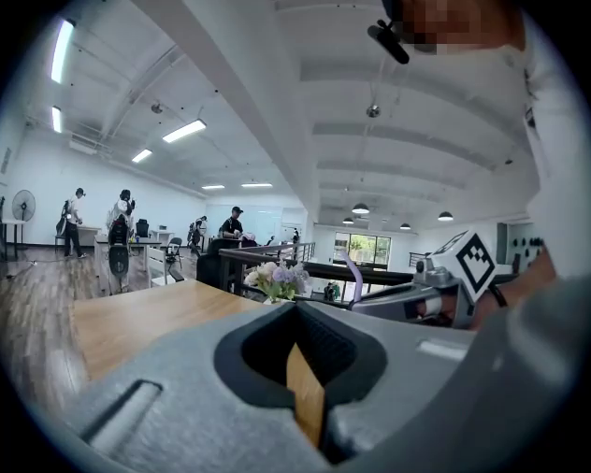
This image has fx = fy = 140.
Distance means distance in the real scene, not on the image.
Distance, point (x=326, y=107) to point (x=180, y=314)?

It's about 12.0 ft.

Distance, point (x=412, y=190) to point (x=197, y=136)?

It's about 25.8 ft.

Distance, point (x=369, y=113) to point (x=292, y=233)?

It's about 14.9 ft.

